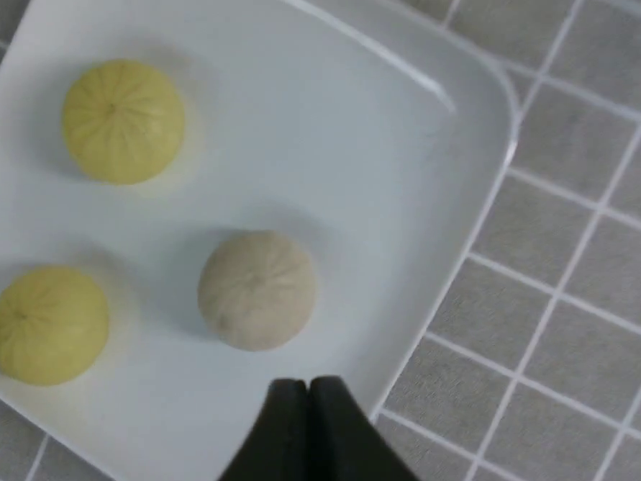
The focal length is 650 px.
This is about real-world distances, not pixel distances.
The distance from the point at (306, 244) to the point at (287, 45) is 9.6 cm.
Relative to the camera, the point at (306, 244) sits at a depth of 31.2 cm.
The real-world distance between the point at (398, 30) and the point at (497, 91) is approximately 5.2 cm.
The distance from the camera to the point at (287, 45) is 31.5 cm.
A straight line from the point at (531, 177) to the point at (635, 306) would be 7.1 cm long.
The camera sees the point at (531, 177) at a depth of 30.3 cm.
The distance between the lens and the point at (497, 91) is 27.9 cm.
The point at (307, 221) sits 31.3 cm from the camera.
